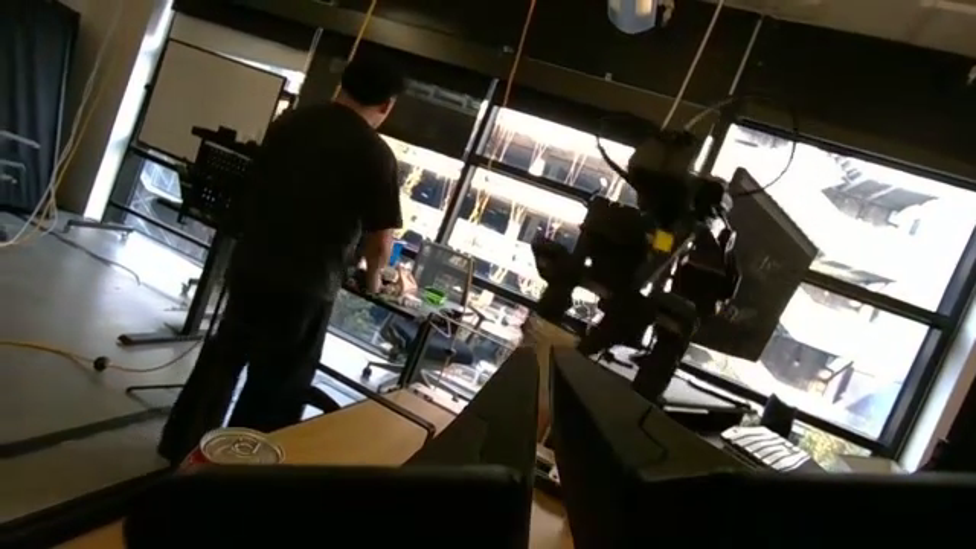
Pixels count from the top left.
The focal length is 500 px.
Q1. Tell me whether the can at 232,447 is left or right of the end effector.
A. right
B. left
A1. B

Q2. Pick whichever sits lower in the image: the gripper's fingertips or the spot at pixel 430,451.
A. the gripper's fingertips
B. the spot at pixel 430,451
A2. B

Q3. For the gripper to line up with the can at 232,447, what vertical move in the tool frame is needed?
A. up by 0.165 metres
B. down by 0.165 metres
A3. B

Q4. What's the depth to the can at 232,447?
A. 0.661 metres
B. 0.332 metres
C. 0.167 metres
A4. B

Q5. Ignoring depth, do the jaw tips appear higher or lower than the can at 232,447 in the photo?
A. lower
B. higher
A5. B

